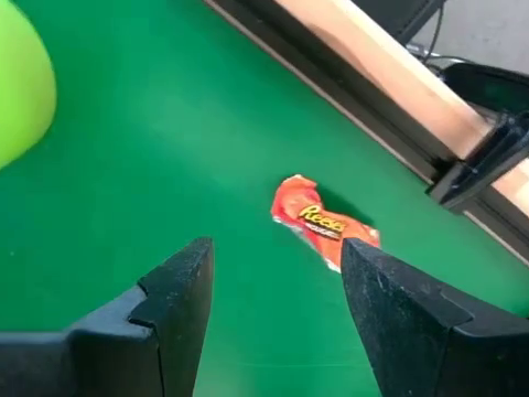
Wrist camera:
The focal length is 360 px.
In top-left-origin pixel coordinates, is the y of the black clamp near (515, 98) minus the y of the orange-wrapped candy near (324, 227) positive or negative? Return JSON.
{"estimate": "negative"}
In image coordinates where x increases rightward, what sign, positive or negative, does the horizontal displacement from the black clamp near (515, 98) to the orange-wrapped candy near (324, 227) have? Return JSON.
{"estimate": "negative"}
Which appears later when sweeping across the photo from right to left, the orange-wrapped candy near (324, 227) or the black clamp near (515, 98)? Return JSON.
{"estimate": "the orange-wrapped candy"}
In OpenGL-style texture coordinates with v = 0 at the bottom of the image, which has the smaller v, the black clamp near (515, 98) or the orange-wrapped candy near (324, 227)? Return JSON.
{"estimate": "the orange-wrapped candy"}
